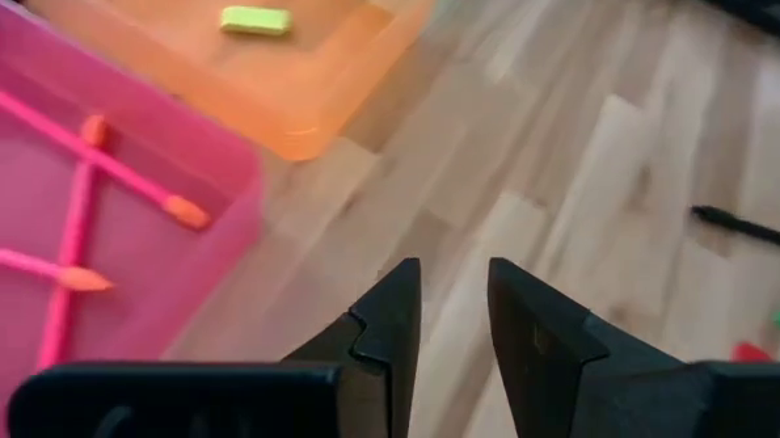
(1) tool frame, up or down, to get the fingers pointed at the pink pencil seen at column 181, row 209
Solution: Down.
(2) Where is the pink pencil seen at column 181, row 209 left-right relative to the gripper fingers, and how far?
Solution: Left 15.3 centimetres.
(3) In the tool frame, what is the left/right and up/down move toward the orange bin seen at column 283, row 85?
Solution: Left 11.3 centimetres; up 3.2 centimetres.
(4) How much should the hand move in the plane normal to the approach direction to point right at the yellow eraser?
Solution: Left 13.7 centimetres; up 7.9 centimetres.
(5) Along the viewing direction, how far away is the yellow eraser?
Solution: 32.1 centimetres.
